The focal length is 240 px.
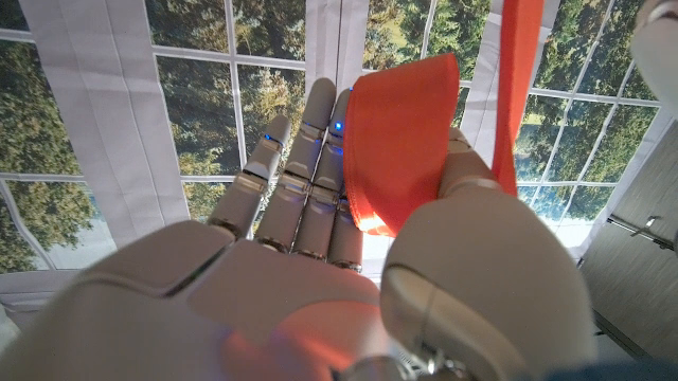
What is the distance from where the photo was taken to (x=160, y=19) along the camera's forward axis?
35.1 centimetres

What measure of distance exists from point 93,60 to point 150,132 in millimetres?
111

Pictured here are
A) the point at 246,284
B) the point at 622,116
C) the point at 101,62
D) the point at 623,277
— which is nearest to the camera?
the point at 246,284

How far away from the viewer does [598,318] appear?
60.96 inches

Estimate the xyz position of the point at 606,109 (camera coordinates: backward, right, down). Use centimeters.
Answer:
(-57.2, 64.0, -20.0)

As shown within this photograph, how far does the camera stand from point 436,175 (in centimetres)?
9.5

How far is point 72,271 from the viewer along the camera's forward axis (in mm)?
502

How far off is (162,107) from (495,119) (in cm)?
65.5

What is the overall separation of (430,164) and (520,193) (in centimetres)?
67.8

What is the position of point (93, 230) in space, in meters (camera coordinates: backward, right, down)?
(-0.469, -0.497, 0.058)

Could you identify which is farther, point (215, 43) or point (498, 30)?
point (498, 30)

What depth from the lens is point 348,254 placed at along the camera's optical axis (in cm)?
10.9

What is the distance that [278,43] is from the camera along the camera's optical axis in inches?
15.26

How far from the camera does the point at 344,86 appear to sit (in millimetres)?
433

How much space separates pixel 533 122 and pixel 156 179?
81.2cm

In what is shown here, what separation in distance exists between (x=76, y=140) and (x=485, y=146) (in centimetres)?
79.4

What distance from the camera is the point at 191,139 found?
42.7 centimetres

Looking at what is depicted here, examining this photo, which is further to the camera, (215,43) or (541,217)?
(541,217)

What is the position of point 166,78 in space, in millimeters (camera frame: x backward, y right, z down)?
(-382, -286, -180)

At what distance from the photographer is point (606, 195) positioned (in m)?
0.678

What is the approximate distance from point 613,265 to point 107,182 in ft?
7.850

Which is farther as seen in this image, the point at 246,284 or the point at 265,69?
the point at 265,69

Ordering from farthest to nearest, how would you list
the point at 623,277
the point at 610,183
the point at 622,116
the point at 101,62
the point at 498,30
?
the point at 623,277 > the point at 610,183 > the point at 622,116 > the point at 498,30 > the point at 101,62
